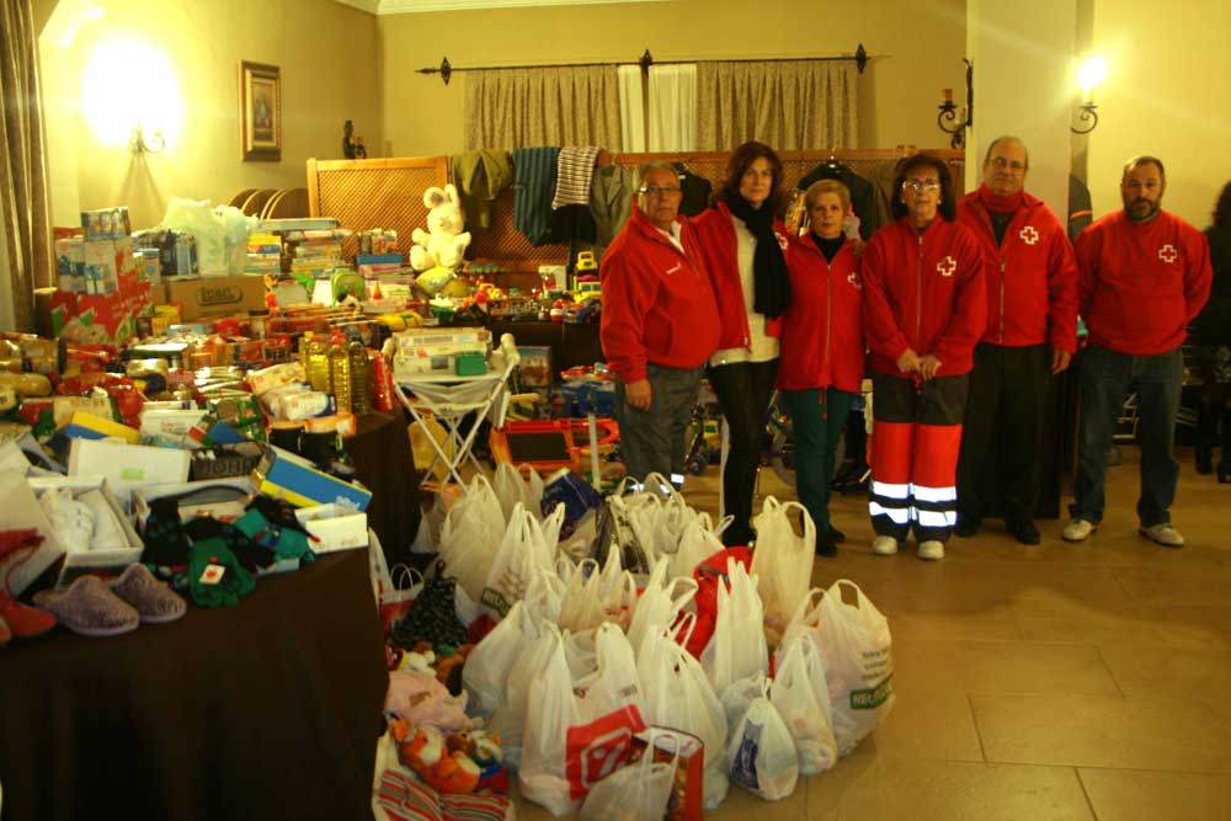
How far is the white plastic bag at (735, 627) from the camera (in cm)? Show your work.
Edge pixels: (731, 559), (745, 679)
Real size across the line of sight ≈ 29.5 cm
Size in the image = √((745 - 731)² + (679 - 559)²) = 121 px
Focal length ≈ 1230 px
Distance from the camera = focal length × real size / size in the image = 1230 × 29.5 / 121 = 299.9 cm
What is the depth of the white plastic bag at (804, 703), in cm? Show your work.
Edge pixels: (787, 636), (814, 775)
Real size across the line of sight ≈ 34.3 cm
Size in the image = √((814 - 787)² + (775 - 636)²) = 142 px
Distance from the camera = focal length × real size / size in the image = 1230 × 34.3 / 142 = 297.1 cm
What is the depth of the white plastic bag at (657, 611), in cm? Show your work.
Edge pixels: (690, 577), (632, 648)
Real size across the line of sight ≈ 22.3 cm
Size in the image = √((690 - 632)² + (648 - 577)²) = 92 px
Distance from the camera = focal length × real size / size in the image = 1230 × 22.3 / 92 = 298.1 cm
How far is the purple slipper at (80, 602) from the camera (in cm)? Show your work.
Edge pixels: (34, 598), (139, 624)
Real size across the line of sight ≈ 17.8 cm
Size in the image = √((139 - 34)² + (624 - 598)²) = 108 px
Distance from the camera = focal length × real size / size in the image = 1230 × 17.8 / 108 = 202.7 cm
